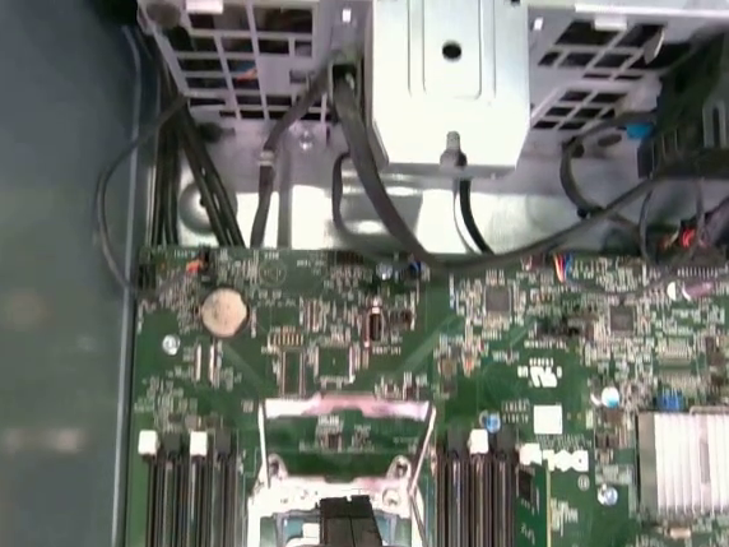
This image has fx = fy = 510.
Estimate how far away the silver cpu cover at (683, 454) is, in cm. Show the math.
Physical size ≈ 4.4 cm
Edge pixels: (683, 415), (683, 515)
Apparent size = 515 - 415 = 100 px
Depth = focal length · physical size / apparent size = 510 · 4.4 / 100 = 22.4 cm
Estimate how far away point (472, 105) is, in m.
0.152
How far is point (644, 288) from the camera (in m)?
0.231
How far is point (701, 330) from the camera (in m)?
0.231
